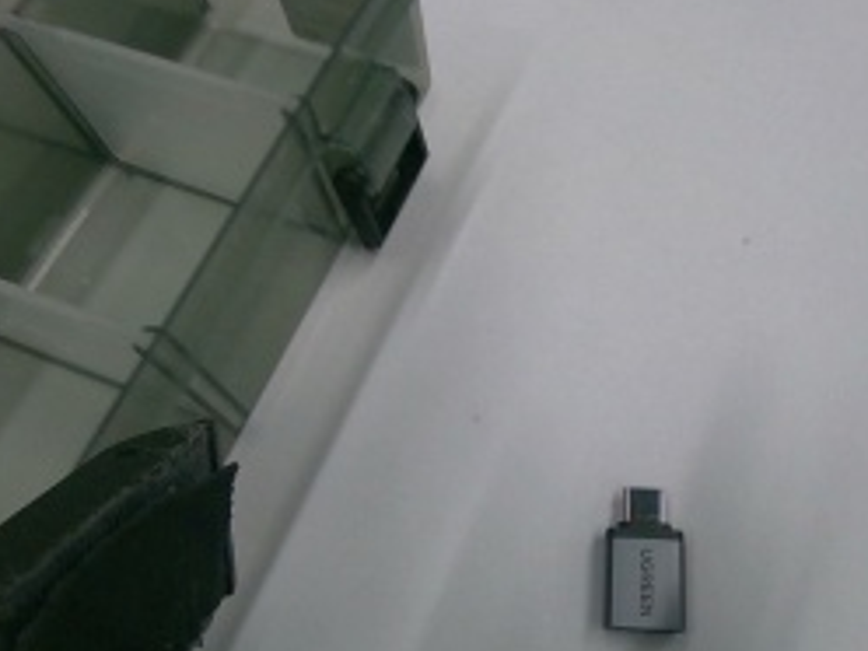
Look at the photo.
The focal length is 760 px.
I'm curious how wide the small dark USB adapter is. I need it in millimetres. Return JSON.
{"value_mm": 14}
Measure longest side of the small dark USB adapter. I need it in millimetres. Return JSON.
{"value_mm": 26}
